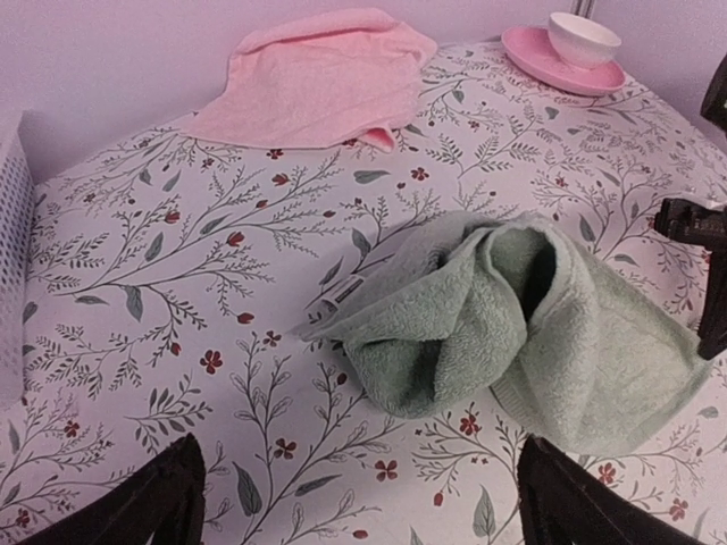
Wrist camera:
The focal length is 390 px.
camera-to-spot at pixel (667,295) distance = 0.263 m
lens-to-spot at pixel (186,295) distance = 0.276 m
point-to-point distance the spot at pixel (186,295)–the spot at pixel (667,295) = 0.400 m
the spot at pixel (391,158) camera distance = 0.355 m
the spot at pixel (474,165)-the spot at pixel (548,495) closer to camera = the spot at pixel (548,495)
